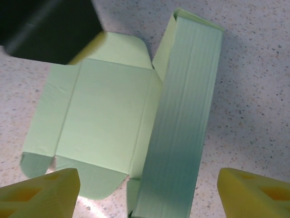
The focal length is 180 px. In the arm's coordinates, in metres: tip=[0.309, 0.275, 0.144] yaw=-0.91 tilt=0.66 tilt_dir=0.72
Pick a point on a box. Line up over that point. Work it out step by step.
Box: pixel (104, 114)
Going straight down, the gripper lands at: (149, 171)
Error right in the image: about -0.063 m
Error up in the image: about 0.059 m
Image right, in the arm's axes = (cos(yaw), sin(yaw)) = (cos(-0.91), sin(-0.91)) = (0.614, -0.790)
Image up, in the arm's axes = (-sin(yaw), cos(yaw)) = (0.790, 0.614)
Move = error right * image right + error up * image up = -0.063 * (0.614, -0.790) + 0.059 * (0.790, 0.614) = (0.008, 0.086) m
Goal = tip + move = (0.309, 0.275) + (0.008, 0.086) = (0.317, 0.361) m
Distance to move = sqrt(0.008^2 + 0.086^2) = 0.086 m
Lined up before moving (within 0.02 m)? 0.086 >= 0.02, so no
